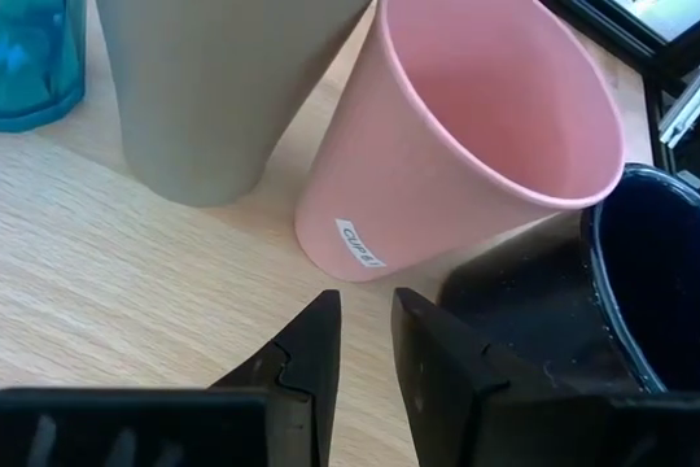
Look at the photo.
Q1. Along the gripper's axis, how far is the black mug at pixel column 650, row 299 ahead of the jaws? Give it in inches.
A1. The black mug at pixel column 650, row 299: 2.6 in.

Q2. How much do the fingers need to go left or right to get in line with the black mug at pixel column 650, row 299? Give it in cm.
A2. Close to 13.0 cm to the right.

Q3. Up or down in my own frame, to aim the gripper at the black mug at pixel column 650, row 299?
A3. You'd move down.

